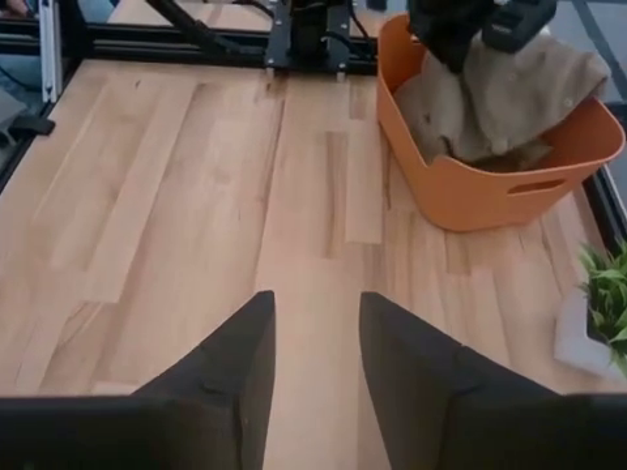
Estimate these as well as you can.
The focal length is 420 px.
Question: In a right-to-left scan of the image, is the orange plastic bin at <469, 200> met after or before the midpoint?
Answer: before

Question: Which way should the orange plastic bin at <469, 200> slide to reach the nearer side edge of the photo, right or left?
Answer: right

